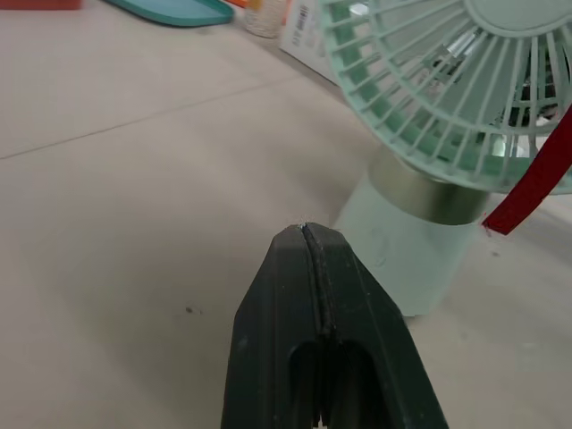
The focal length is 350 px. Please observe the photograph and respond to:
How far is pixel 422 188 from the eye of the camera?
0.176 metres

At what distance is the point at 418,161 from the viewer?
15.4cm

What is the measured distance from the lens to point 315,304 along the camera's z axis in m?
0.062

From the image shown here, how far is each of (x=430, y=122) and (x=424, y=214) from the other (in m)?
0.055

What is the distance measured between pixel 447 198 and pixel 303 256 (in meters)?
0.128

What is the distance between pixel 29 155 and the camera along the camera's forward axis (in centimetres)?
23.4

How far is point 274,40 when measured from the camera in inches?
22.85

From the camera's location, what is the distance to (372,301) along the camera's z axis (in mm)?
64

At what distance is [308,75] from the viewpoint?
512 millimetres

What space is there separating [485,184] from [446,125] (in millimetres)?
30

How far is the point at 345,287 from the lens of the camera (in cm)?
6.5

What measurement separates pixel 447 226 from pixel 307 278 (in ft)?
0.486

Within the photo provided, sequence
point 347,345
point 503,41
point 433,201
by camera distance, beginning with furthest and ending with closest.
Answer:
point 433,201
point 503,41
point 347,345

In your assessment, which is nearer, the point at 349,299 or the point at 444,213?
the point at 349,299

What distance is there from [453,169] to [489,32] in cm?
5.3

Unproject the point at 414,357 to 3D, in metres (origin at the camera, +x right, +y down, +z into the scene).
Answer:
(0.021, 0.024, 0.058)

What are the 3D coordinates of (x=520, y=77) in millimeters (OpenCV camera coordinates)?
(89, -53, 131)

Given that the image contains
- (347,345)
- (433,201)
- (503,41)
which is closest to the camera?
(347,345)

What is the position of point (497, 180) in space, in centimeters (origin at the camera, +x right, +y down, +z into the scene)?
(8.6, -1.5, 14.2)

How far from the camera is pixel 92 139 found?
0.263m

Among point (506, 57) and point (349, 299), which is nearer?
point (349, 299)

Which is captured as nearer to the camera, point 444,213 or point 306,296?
point 306,296
